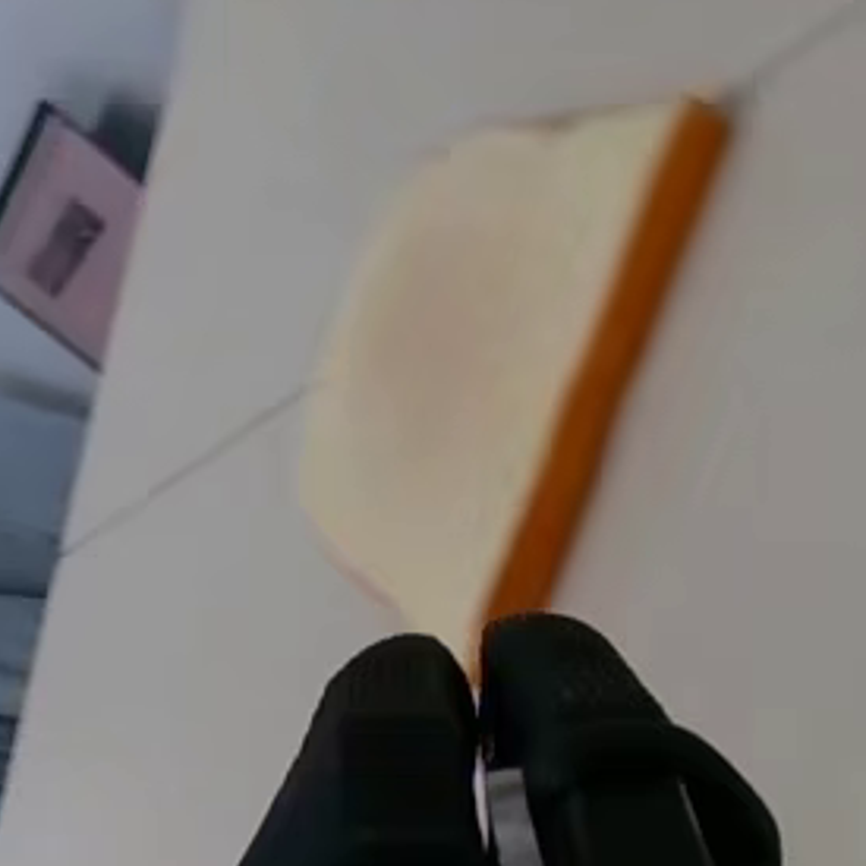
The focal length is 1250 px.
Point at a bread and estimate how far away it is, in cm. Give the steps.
Pixel: (514, 281)
Edges: (389, 597), (575, 118)
Span in the image = sqrt((575 - 389)^2 + (597 - 118)^2) = 514 px
True span ≈ 10.2 cm
Depth = focal length * true span / span in the image = 1250 * 10.2 / 514 = 24.8 cm
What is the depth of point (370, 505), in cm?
28.1
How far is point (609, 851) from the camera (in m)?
0.066
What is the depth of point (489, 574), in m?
0.225
